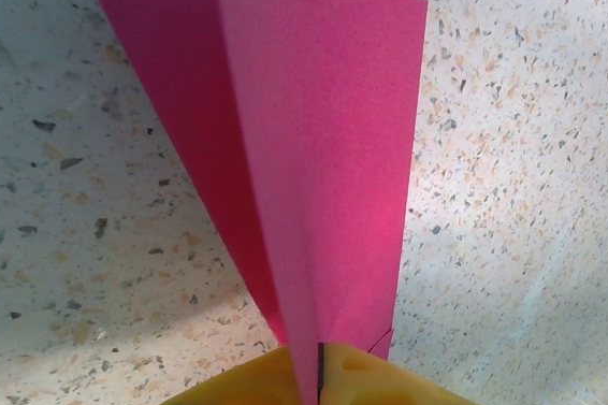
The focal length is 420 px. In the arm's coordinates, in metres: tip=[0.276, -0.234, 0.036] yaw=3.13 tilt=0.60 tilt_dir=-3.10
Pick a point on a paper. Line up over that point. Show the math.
Paper: pixel (278, 75)
Where the gripper would land: (267, 305)
Error right in the picture: about 0.005 m
Error up in the picture: about 0.058 m
Picture right, in the arm's axes = (cos(yaw), sin(yaw)) = (cos(3.13), sin(3.13)) = (-1.000, 0.012)
Picture up, in the arm's axes = (-sin(yaw), cos(yaw)) = (-0.012, -1.000)
Move = error right * picture right + error up * picture up = 0.005 * (-1.000, 0.012) + 0.058 * (-0.012, -1.000) = (-0.006, -0.058) m
New position = tip + move = (0.276, -0.234) + (-0.006, -0.058) = (0.270, -0.292) m
Distance to move = sqrt((-0.006)^2 + (-0.058)^2) = 0.058 m
Lined up already (within 0.02 m)? 0.058 >= 0.02, so no
